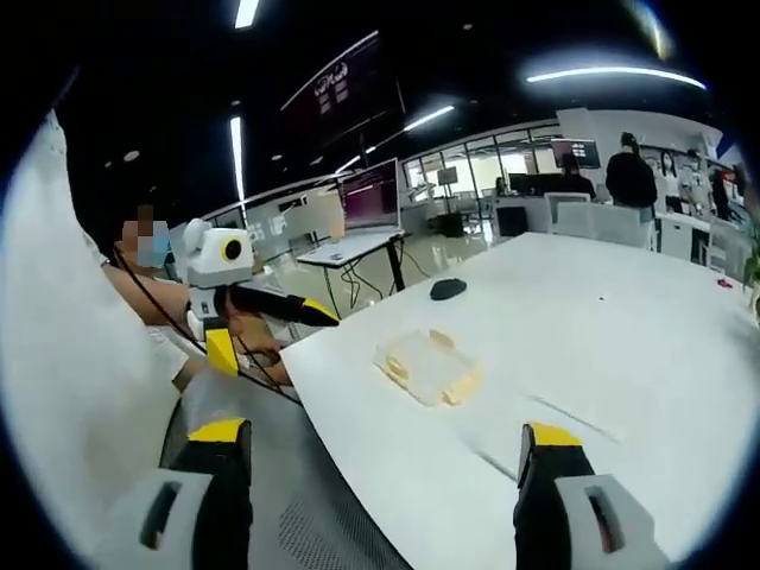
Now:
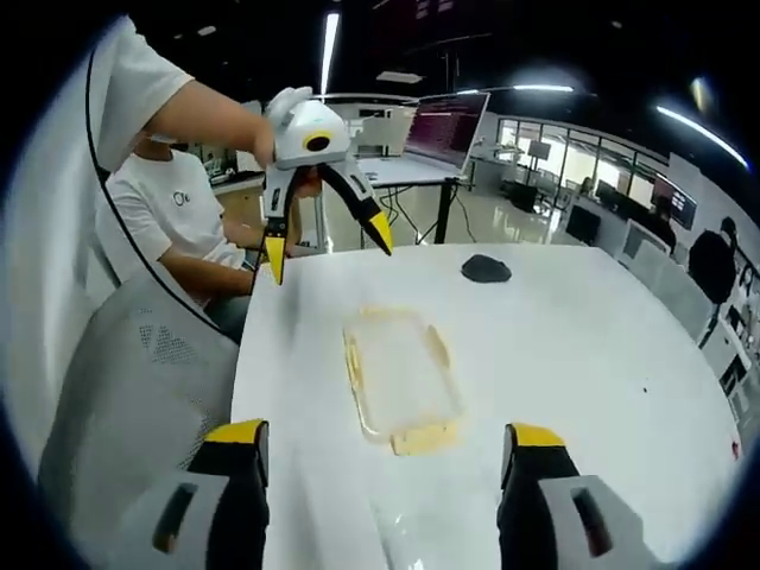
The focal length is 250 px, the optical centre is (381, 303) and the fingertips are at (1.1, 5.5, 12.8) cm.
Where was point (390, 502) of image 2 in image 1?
[466, 430]
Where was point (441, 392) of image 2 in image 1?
[457, 361]
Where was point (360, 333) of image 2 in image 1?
[390, 352]
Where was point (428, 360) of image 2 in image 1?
[439, 350]
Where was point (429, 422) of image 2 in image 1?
[459, 377]
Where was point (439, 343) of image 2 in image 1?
[442, 336]
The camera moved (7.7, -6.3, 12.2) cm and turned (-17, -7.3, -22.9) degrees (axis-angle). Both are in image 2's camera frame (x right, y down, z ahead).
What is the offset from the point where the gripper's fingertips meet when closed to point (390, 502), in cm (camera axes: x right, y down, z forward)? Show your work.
Same point in image 1: (466, 430)
Lens distortion: too large to triangulate
Estimated depth ≈ 16.6 cm
Right of the camera ≈ 0.8 cm
Down from the camera ≈ 17.3 cm
From the fingertips = (right, down, depth) - fingertips = (0.8, 17.3, 16.6) - (1.1, 5.5, 12.8) = (-0.3, 11.8, 3.8) cm
Is that point where the fingertips would close? no
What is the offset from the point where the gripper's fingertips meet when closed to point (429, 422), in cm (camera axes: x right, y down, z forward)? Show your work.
Same point in image 1: (459, 377)
Lens distortion: small
Corrected for the turn = (459, 377) rotated by (17, 7.3, 22.9) degrees = (469, 334)
Shift in y = 334 - 422 = -88 px
Pixels from centre = 334 - 303 = 31 px
Depth = (focal length · move down - pixels from centre · move ahead) / shift = (250 · (-6.3) - 31 · 12.2) / (-88) = (-1575 - 378.2) / (-88) = -1953.2 / (-88) = 22.2 cm
Right of the camera ≈ 4.7 cm
Down from the camera ≈ 11.6 cm
From the fingertips = (right, down, depth) - fingertips = (4.7, 11.6, 22.2) - (1.1, 5.5, 12.8) = (3.6, 6.1, 9.4) cm
Is that point where the fingertips would close? no
